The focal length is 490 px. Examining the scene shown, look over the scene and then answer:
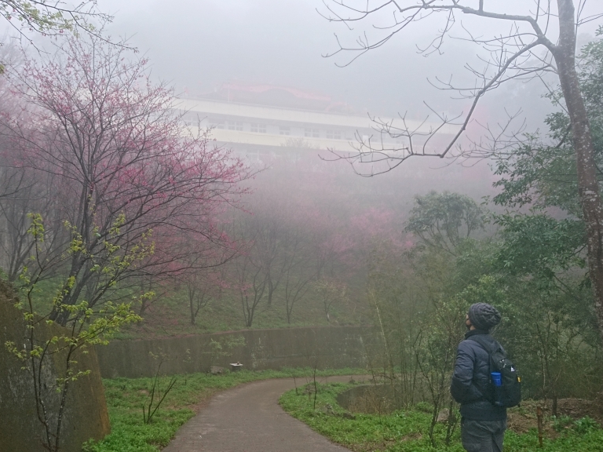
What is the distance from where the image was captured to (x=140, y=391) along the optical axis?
40.5 feet

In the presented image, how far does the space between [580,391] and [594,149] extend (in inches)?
194

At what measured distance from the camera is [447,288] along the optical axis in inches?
504

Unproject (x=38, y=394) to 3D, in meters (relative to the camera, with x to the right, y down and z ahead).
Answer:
(-2.18, 1.39, 4.00)

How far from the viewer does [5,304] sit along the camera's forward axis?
4.33 metres

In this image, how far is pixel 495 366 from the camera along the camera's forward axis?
373 centimetres

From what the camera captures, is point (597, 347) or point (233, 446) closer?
point (233, 446)

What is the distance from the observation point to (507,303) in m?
11.1

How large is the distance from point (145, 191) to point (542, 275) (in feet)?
24.3

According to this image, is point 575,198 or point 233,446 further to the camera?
point 575,198

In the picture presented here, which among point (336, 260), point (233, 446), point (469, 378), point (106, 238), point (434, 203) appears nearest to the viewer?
point (469, 378)

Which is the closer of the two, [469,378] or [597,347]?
[469,378]

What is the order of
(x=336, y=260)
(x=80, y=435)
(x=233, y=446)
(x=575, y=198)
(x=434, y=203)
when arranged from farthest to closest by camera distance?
(x=336, y=260) → (x=434, y=203) → (x=575, y=198) → (x=233, y=446) → (x=80, y=435)

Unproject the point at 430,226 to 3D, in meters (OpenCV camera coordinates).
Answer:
(5.11, 0.02, 19.83)

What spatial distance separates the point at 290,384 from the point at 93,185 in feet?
36.1

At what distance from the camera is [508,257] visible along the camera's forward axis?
374 inches

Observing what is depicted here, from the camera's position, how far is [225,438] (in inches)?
288

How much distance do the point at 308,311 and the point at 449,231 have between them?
8.89m

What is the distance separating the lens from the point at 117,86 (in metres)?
8.93

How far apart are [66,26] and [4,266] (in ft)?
44.1

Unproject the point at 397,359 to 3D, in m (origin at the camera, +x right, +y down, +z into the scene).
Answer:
(2.60, 3.62, 13.54)

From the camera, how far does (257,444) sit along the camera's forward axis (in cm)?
691

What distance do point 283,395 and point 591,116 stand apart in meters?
9.40
